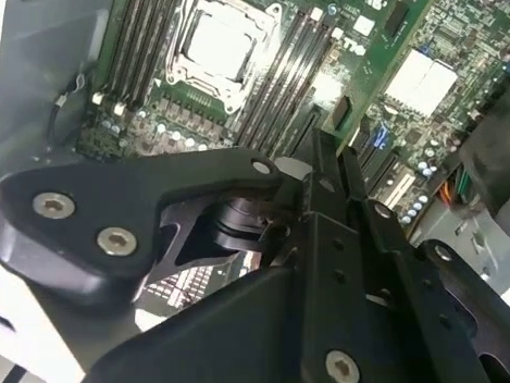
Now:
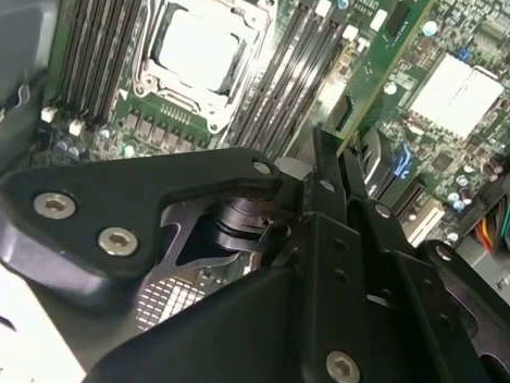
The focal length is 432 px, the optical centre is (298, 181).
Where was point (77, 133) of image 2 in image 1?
[120, 113]
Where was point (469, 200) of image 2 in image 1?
[435, 168]
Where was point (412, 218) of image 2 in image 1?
[390, 183]
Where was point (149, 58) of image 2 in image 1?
[180, 53]
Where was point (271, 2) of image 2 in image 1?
[276, 9]
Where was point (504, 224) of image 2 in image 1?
[460, 184]
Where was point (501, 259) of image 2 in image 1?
[457, 210]
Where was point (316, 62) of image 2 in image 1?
[312, 56]
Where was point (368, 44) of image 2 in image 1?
[352, 42]
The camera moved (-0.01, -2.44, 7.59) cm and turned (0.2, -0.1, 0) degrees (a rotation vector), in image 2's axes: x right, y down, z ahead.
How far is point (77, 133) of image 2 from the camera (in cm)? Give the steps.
Same point in image 1: (120, 113)
Lens distortion: small
Corrected for the turn = (120, 113) rotated by (-0.2, 0.1, 0) degrees = (121, 115)
Disparity in x = 121 - 77 = 44 px
Pixels from centre = 121 - 298 = -177 px
Depth = (focal length * move right - pixels from centre * move ahead) / disparity = (432 * (-0.01) - (-177) * 7.59) / 44 = (-4.32 - (-1343.43)) / 44 = 1339.11 / 44 = 30.4 cm
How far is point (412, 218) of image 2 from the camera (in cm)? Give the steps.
Same point in image 1: (390, 183)
Lens distortion: small
Corrected for the turn = (390, 183) rotated by (-0.2, 0.1, 0) degrees = (391, 185)
Disparity in y = 185 - 218 = -33 px
Pixels from centre = 185 - 181 = 4 px
Depth = (focal length * move down - pixels from centre * move ahead) / disparity = (432 * (-2.44) - 4 * 7.59) / (-33) = (-1054.08 - 30.36) / (-33) = -1084.44 / (-33) = 32.9 cm
